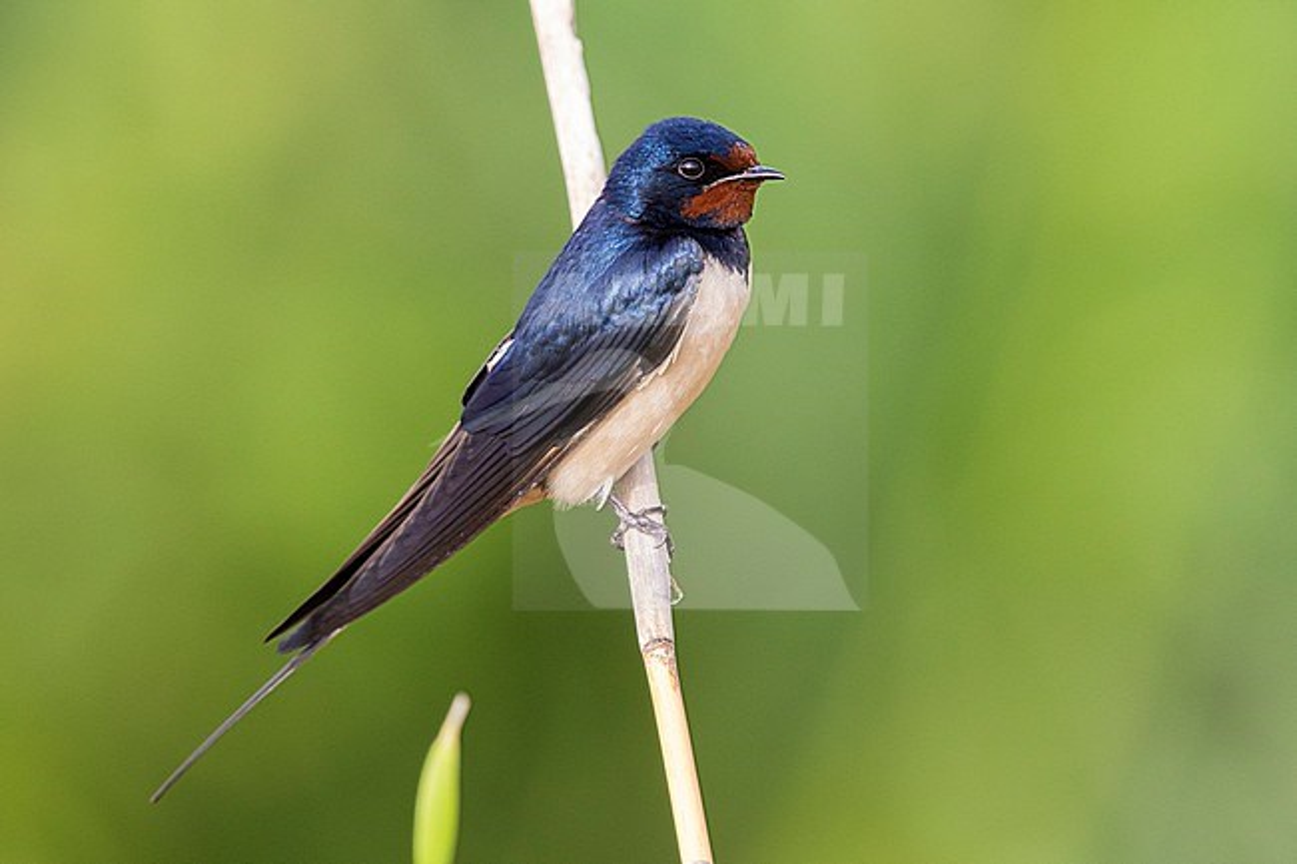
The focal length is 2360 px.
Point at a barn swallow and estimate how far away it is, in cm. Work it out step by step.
Location: (571, 376)
Edges: (158, 795), (757, 160)
Apparent size = sqrt((757 - 158)^2 + (795 - 160)^2) = 873 px
Actual size: about 18.0 cm
Distance = focal length * actual size / apparent size = 2360 * 18.0 / 873 = 48.7 cm
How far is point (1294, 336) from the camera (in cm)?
57.6
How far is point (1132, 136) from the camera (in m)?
0.59
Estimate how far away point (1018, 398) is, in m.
0.58
